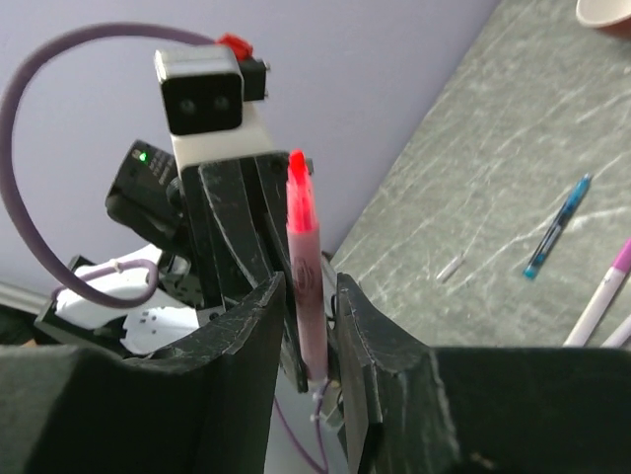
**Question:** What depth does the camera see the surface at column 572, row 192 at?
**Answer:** 39.9 centimeters

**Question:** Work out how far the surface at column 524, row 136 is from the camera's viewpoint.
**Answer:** 48.9 centimeters

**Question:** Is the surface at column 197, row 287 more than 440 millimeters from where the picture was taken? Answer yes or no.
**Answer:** no

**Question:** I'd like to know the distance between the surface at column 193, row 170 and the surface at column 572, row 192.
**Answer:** 38.1 centimeters

